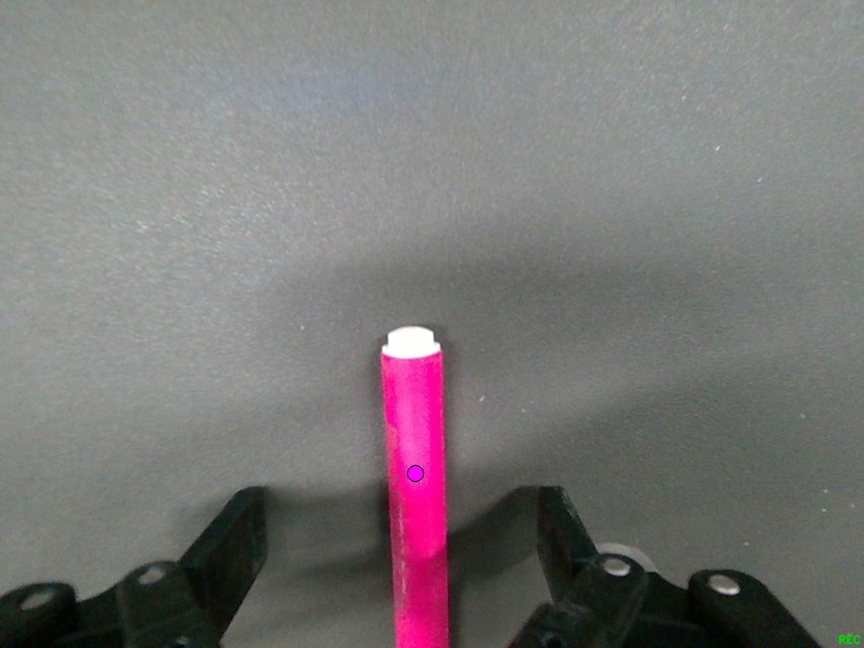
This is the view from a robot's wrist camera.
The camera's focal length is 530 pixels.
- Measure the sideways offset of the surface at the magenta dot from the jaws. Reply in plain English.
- The side-to-side move that centers the gripper on the surface at the magenta dot is 0.005 m right.
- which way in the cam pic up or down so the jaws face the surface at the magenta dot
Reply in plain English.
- In this camera frame, the fingers aim at the surface at the magenta dot once they move up.
